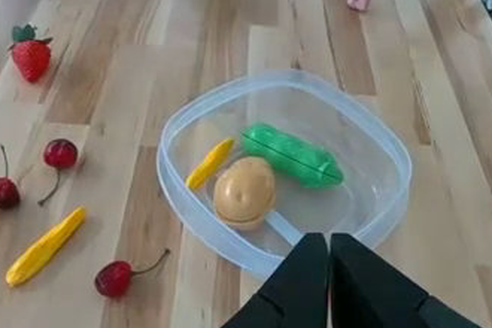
If the arm must stay on the far side of the green pepper at pixel <291, 155> from the strawberry at pixel <32, 55>, which side of the green pepper at pixel <291, 155> should it be on, left or right? right
To carry something from the strawberry at pixel <32, 55> over to the green pepper at pixel <291, 155>, which direction in the camera image does the arm travel, left or right? right
Are both of these false from the camera's view: 'the tan potato at pixel <245, 193> is right of the gripper' and 'the gripper is left of the tan potato at pixel <245, 193>'? yes
After turning the picture upside down, would the strawberry at pixel <32, 55> end up nearer the top edge than the tan potato at pixel <245, 193>? no
